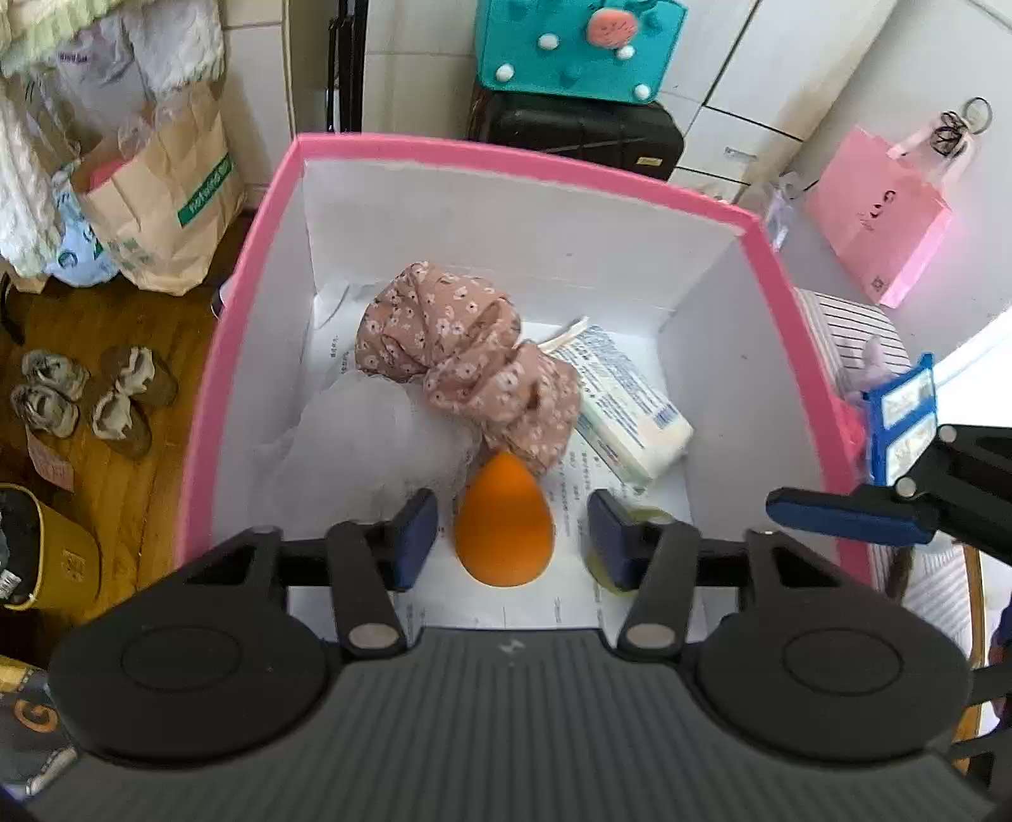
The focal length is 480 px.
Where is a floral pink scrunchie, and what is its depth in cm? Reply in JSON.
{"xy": [467, 360], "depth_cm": 17.3}
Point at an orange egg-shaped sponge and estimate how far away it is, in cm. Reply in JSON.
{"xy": [504, 528], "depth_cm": 17.2}
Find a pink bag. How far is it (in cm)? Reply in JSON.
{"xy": [880, 214], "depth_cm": 66.8}
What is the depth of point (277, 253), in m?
0.15
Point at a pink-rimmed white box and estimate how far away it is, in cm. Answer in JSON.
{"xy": [525, 158], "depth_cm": 16.8}
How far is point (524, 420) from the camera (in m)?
0.18
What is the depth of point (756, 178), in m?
1.02
